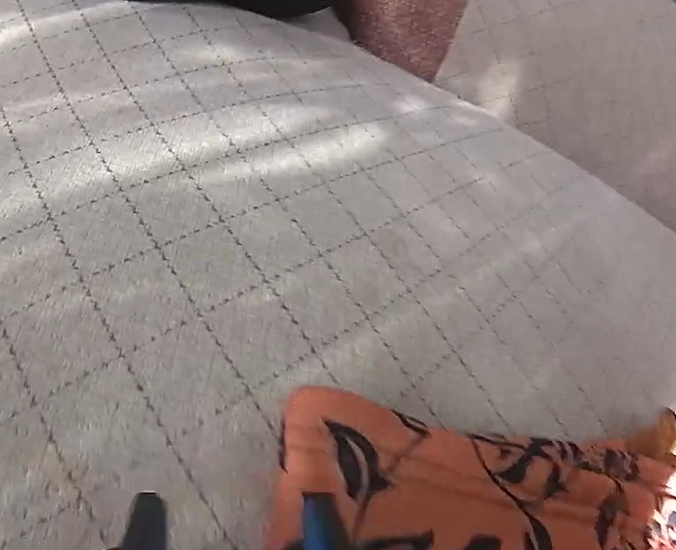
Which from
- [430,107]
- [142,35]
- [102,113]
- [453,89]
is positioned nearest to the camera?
[102,113]

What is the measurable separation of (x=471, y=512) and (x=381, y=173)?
20.1cm

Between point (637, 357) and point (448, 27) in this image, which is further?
point (448, 27)

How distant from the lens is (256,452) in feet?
0.57

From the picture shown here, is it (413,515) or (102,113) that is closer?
(413,515)

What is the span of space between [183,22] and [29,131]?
5.95 inches

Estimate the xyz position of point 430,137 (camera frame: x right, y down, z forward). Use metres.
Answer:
(0.068, -0.098, 0.371)

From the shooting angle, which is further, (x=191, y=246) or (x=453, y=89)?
(x=453, y=89)

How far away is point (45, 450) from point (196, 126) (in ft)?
0.61

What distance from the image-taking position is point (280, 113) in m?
0.31

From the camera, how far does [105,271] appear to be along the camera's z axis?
0.19 m

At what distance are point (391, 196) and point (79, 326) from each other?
7.36 inches

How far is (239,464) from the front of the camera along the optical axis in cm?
16.8

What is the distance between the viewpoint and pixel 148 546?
0.09 m

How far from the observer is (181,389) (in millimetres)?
175

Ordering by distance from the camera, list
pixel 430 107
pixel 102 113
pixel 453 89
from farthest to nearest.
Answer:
pixel 453 89 → pixel 430 107 → pixel 102 113

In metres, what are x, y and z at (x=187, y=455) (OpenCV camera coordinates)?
(-0.048, 0.058, 0.162)

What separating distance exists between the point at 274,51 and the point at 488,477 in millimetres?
299

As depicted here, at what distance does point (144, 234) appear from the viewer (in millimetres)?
210

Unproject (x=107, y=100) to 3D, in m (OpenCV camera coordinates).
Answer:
(-0.116, -0.097, 0.256)

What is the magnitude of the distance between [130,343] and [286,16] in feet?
0.99

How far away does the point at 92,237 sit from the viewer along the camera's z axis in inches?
7.82

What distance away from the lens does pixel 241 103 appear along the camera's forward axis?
298mm
